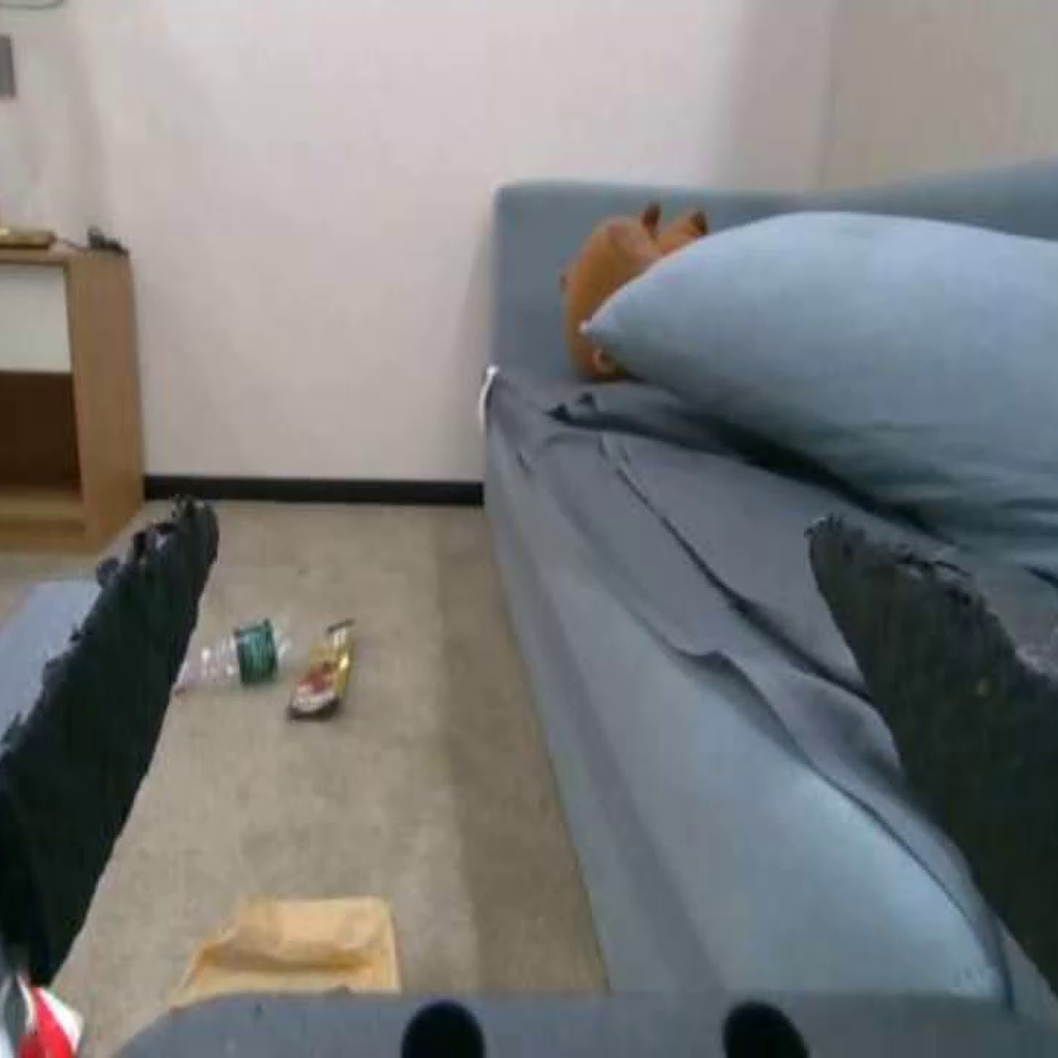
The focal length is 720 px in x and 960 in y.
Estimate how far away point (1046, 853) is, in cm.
7.8
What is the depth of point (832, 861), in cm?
30.6
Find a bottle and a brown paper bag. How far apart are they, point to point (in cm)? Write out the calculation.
Bottle: pixel (247, 659), depth ≈ 103.1 cm
Brown paper bag: pixel (282, 945), depth ≈ 58.7 cm
Gap in the image plane ≈ 19.6 cm
Depth gap = 103.1 − 58.7 = 44.4 cm
Total distance = √(gap in the image plane² + depth gap²) = √(19.6² + 44.4²) = 48.5 cm
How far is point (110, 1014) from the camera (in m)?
0.60
